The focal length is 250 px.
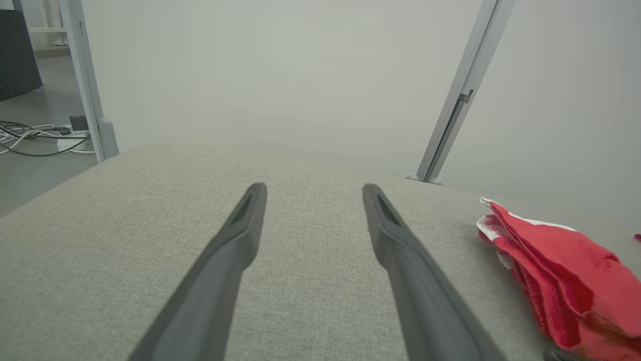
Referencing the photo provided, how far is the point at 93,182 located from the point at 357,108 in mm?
564

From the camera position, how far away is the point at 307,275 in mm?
234

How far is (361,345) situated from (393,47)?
615 millimetres

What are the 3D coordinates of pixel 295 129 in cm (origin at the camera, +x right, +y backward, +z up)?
(-7.2, -72.2, 14.7)

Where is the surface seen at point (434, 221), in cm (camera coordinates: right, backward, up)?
(15.1, -33.2, -5.3)

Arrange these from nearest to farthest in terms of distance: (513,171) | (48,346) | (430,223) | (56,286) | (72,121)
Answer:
1. (48,346)
2. (56,286)
3. (430,223)
4. (513,171)
5. (72,121)

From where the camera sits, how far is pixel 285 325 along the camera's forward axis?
0.19 m

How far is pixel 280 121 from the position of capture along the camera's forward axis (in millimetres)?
716

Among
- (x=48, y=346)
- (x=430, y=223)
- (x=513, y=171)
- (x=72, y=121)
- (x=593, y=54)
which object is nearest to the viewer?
(x=48, y=346)

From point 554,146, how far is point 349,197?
0.68 m

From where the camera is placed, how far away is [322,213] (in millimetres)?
313

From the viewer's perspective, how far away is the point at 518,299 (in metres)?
0.24

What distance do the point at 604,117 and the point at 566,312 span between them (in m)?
0.73

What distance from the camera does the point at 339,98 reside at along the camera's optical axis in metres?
0.66

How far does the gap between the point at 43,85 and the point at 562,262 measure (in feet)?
8.86

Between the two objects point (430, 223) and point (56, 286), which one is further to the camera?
point (430, 223)

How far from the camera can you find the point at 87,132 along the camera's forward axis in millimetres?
1167

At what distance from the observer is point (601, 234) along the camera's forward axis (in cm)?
38.1

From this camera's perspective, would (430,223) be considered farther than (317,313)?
Yes

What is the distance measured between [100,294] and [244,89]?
596 millimetres

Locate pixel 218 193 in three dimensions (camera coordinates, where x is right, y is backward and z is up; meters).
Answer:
(-0.129, -0.322, -0.016)

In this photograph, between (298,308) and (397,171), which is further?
(397,171)

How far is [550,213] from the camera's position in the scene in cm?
41.5
